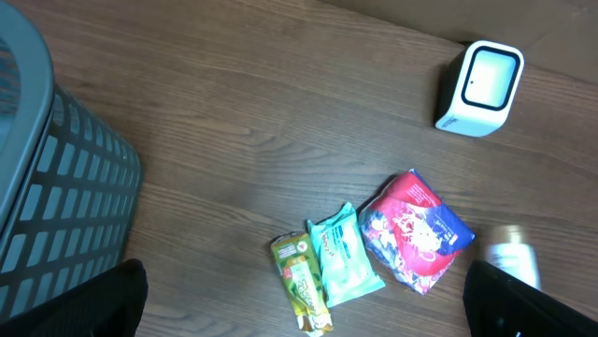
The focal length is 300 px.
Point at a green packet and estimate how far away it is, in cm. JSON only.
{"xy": [351, 280], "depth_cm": 43.1}
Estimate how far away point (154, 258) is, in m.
0.44
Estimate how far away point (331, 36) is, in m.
0.52
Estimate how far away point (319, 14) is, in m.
0.52
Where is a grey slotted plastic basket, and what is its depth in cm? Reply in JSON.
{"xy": [71, 176], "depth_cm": 25.4}
